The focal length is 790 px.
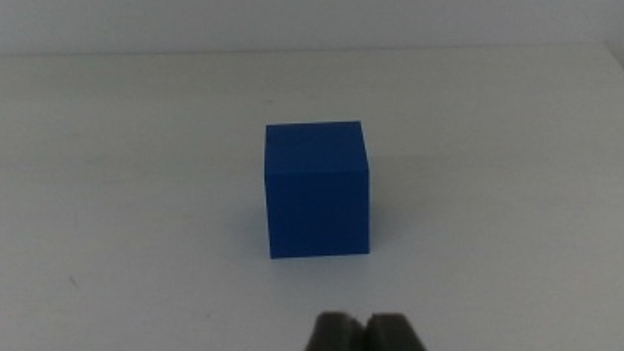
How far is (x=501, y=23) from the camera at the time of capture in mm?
646

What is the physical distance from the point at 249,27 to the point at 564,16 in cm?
25.5

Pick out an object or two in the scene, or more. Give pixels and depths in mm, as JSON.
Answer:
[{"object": "blue cube", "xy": [318, 189], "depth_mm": 383}]

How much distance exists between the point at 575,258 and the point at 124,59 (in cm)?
40.0

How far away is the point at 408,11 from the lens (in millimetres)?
640

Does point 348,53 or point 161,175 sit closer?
point 161,175

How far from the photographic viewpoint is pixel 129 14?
0.64m

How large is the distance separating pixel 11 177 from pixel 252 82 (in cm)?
19.4

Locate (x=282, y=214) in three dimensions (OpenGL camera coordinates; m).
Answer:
(-0.014, -0.019, -0.390)

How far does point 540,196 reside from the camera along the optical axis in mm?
449

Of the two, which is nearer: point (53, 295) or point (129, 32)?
point (53, 295)

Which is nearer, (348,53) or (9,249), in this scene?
(9,249)

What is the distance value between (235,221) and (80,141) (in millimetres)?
148

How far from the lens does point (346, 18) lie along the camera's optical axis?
0.64 meters

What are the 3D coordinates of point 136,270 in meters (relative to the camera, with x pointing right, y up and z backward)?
(-0.088, -0.048, -0.401)

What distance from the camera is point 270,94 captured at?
581mm

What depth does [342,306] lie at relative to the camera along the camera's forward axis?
14.70 inches

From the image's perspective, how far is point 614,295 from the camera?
373 mm
